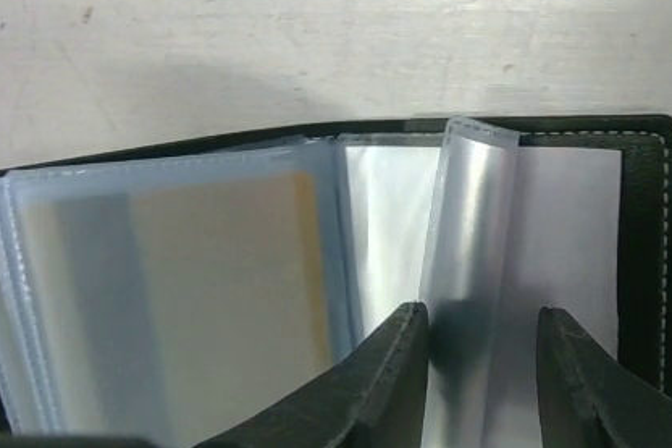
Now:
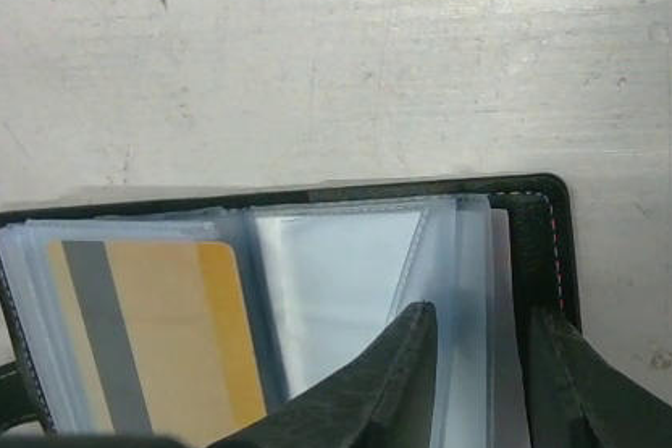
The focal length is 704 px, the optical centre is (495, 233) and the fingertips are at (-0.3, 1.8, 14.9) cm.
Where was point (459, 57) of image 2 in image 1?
[611, 52]
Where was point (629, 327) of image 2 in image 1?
out of view
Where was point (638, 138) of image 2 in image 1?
out of view
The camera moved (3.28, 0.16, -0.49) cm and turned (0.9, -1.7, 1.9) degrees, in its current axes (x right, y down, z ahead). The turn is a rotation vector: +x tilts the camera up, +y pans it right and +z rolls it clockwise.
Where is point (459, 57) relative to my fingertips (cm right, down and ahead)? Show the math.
In image 1: (611, 52)
Lens distortion: small
Without the rotation = (611, 52) rotated by (-0.9, 1.7, -1.9) degrees = (626, 59)
Disparity in x = 626 − 459 = 167 px
Pixels from centre = 626 − 495 = 131 px
Depth = (focal length × move right − pixels from centre × move ahead) / disparity = (704 × 3.28 − 131 × (-0.49)) / 167 = (2309.12 − (-64.19)) / 167 = 2373.31 / 167 = 14.2 cm
Right of the camera = (x − centre x) × depth / focal length = (459 − 495) × 14.2 / 704 = -0.7 cm
Down from the camera = (y − centre y) × depth / focal length = (57 − 233) × 14.2 / 704 = -3.5 cm
From the fingertips = (right, down, depth) − fingertips = (-0.7, -3.5, 14.2) − (-0.3, 1.8, 14.9) = (-0.4, -5.3, -0.7) cm
Between the fingers? no
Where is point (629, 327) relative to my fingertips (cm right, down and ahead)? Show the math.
In image 1: out of view, so can't triangulate
Depth by eye ≈ 15.0 cm
Right of the camera = (x − centre x) × depth / focal length = (629 − 495) × 15.0 / 704 = 2.9 cm
Down from the camera = (y − centre y) × depth / focal length = (327 − 233) × 15.0 / 704 = 2.0 cm
From the fingertips = (right, down, depth) − fingertips = (2.9, 2.0, 15.0) − (-0.3, 1.8, 14.9) = (3.2, 0.2, 0.1) cm
Between the fingers? maybe
